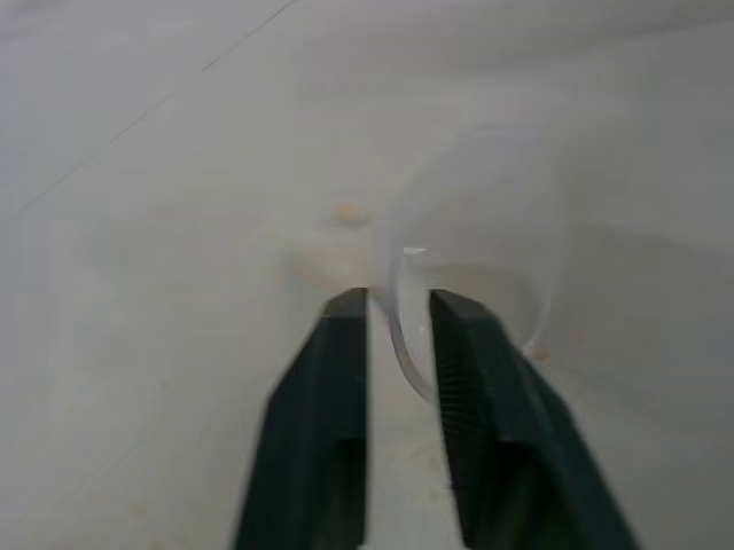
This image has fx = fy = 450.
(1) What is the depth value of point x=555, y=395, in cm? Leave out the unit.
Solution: 6.5
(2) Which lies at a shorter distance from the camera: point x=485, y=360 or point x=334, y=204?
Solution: point x=485, y=360
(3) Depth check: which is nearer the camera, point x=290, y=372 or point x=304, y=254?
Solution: point x=290, y=372
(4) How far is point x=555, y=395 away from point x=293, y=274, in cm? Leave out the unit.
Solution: 11.6
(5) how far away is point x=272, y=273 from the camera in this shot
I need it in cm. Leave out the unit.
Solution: 17.0
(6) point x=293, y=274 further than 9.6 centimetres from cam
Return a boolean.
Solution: True
